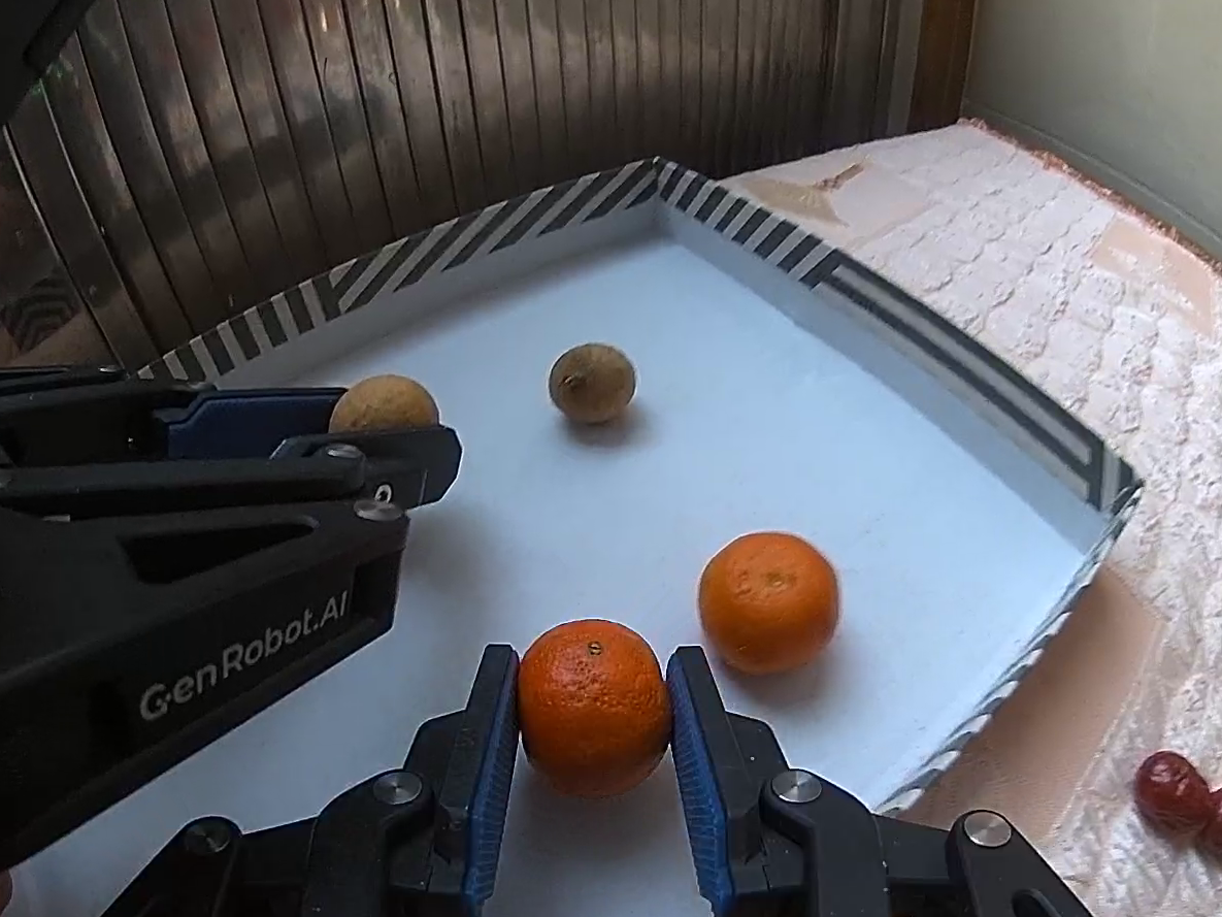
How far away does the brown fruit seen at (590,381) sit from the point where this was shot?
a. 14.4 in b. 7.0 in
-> b
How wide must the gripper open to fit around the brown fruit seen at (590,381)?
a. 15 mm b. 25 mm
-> b
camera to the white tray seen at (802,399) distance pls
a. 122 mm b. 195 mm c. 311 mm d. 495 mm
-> b
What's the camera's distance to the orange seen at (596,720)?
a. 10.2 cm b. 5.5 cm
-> a
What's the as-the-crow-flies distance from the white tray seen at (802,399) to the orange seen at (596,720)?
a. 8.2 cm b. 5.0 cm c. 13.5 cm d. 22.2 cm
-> c
